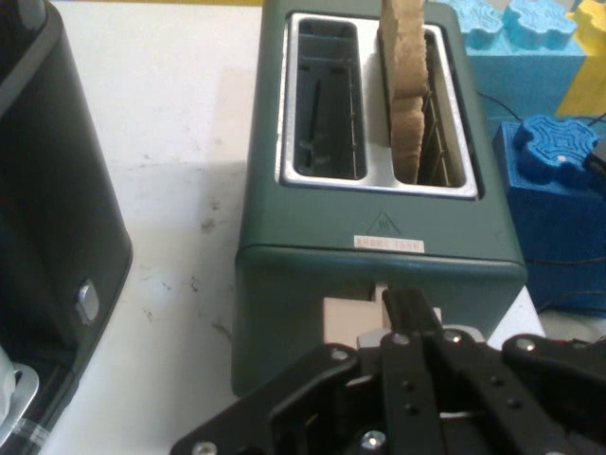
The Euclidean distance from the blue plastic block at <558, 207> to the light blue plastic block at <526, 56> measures 32.1 centimetres.
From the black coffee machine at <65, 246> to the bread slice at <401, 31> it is 20.1 centimetres.
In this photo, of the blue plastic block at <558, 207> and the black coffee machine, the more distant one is the blue plastic block.
